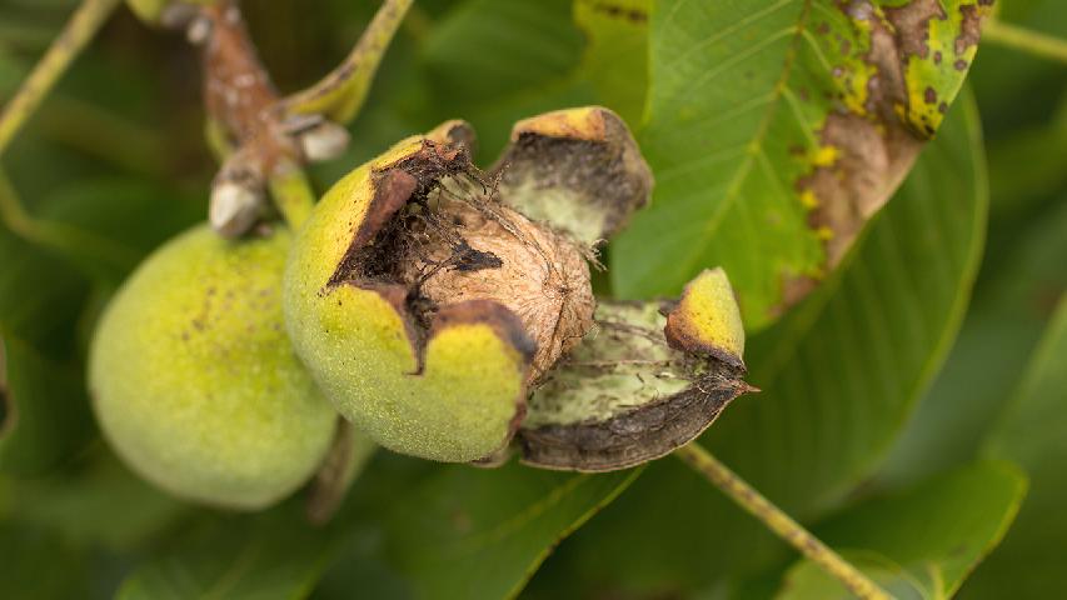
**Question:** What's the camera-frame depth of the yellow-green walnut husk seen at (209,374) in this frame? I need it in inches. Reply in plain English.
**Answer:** The camera sees the yellow-green walnut husk seen at (209,374) at a depth of 12.1 inches.

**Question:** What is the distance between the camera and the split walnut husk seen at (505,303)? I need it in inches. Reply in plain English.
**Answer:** The split walnut husk seen at (505,303) lies at roughly 10.4 inches from the camera.

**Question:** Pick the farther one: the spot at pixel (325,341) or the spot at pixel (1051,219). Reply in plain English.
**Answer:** From the camera's viewpoint, the farther of the spot at pixel (325,341) and the spot at pixel (1051,219) is the spot at pixel (1051,219).

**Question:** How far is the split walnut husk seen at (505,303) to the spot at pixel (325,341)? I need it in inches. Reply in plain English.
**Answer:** The vector from the split walnut husk seen at (505,303) to the spot at pixel (325,341) has a length of 1.1 inches.

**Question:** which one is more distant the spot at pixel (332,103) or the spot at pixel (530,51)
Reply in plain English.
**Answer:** Of the spot at pixel (332,103) and the spot at pixel (530,51), the camera is farther from the spot at pixel (530,51).

